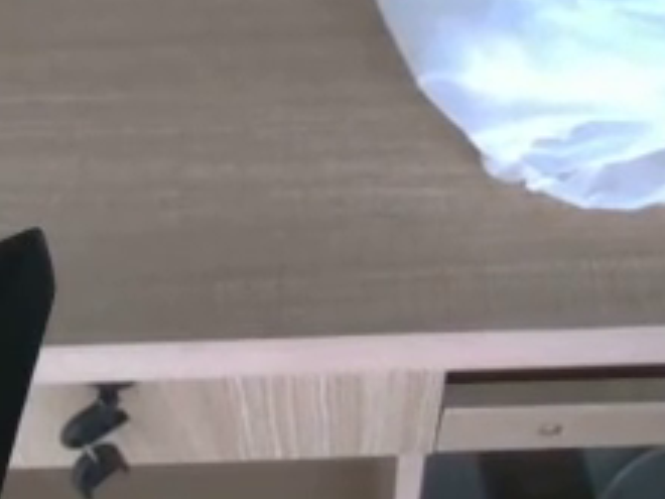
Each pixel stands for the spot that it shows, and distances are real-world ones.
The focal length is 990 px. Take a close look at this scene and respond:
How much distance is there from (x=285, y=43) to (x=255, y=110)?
0.147 ft

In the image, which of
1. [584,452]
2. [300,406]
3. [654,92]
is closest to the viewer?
[654,92]

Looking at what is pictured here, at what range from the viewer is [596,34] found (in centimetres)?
37.2

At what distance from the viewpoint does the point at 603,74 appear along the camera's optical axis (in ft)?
1.240

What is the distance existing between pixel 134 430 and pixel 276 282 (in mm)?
120

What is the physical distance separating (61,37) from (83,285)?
0.145m

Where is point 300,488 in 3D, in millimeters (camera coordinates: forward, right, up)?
(983, -29, -239)

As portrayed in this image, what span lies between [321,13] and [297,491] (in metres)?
0.607

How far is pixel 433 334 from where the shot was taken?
382 mm

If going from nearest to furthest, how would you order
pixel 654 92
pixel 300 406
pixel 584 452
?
pixel 654 92
pixel 300 406
pixel 584 452

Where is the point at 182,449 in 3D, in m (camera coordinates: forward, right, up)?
(0.489, -0.072, -0.099)

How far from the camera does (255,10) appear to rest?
0.491 meters

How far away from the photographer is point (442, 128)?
44.5 cm

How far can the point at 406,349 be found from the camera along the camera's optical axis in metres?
0.386

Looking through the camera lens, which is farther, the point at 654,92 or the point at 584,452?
the point at 584,452

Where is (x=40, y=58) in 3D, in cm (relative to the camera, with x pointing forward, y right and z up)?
(47.2, -13.5, 8.8)

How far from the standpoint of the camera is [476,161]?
43.3cm

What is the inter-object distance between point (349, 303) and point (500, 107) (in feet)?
0.316

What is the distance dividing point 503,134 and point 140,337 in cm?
16.1

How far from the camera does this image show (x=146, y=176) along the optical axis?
42.9 centimetres

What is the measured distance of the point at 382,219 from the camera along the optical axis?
0.415 meters

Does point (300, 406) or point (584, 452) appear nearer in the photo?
point (300, 406)
